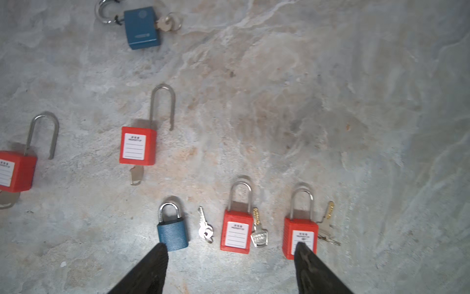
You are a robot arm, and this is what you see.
### If y increases upward from the bottom of the image, is the y of the shackle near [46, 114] minus the y of the key near [260, 233] negative or positive?
positive

### Which way would a fan aimed from the red padlock near [301, 230] at the shackle push the air, left or right as seen by the camera?
left

### If this shot were printed on clear film and looked at from the back, would the key near [260, 233] appear on the left or right of the shackle?
left

### Which way, right or left, should a helper shove the red padlock near [301, 230], as seen by the camera, so the gap between it and the gripper shrinks?
left

### To bring the key near [260, 233] and the gripper together by moving only the key near [260, 233], which way should it go in the camera view: right or left?
left

### Treating the picture as a map oriented with north at the top, which is further south: the shackle or the red padlock near [301, 230]?
the red padlock

